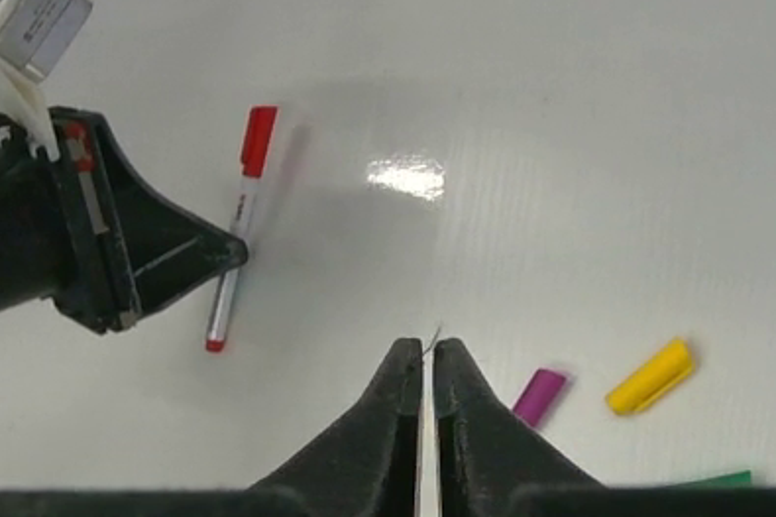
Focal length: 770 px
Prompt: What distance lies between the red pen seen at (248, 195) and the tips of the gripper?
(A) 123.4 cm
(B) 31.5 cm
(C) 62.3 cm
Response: B

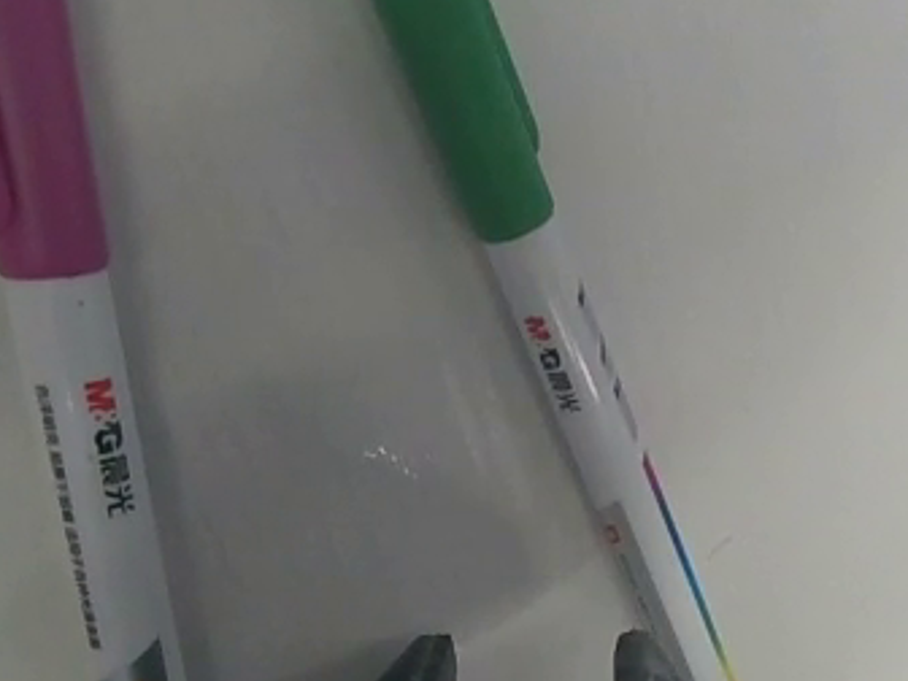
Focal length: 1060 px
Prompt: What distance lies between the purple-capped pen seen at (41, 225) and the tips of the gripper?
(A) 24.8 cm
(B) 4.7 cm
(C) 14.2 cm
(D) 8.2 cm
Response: D

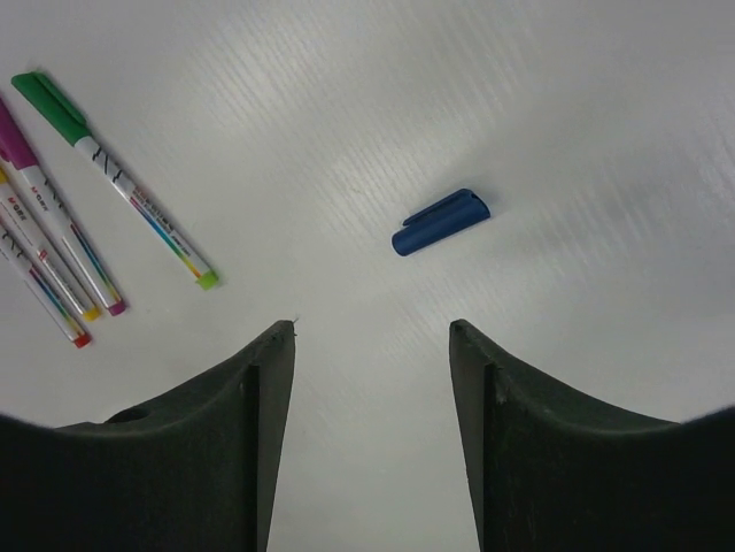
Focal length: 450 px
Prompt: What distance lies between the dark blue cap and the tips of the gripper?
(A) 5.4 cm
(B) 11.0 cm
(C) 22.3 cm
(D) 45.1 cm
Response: A

